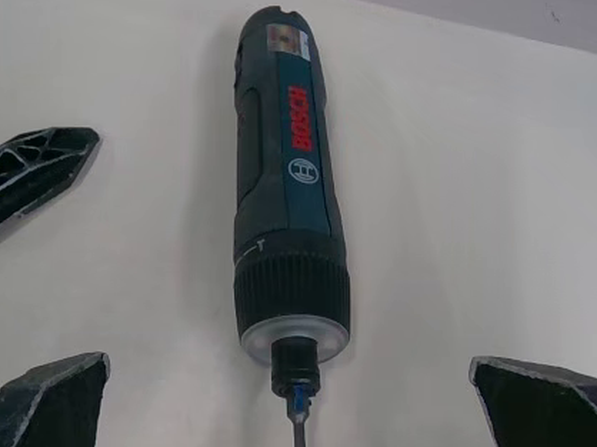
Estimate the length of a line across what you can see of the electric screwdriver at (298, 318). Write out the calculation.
Actual size ~ 3.3 cm
Edge pixels: (236, 318), (350, 318)
Apparent size = 350 - 236 = 114 px
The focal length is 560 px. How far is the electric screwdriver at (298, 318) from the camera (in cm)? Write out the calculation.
Distance from the camera = focal length * actual size / apparent size = 560 * 3.3 / 114 = 16.2 cm
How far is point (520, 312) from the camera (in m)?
0.197
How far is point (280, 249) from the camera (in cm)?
16.2
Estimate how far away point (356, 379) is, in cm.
17.5
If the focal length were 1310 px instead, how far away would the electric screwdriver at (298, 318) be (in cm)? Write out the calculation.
Distance from the camera = focal length * actual size / apparent size = 1310 * 3.3 / 114 = 37.9 cm
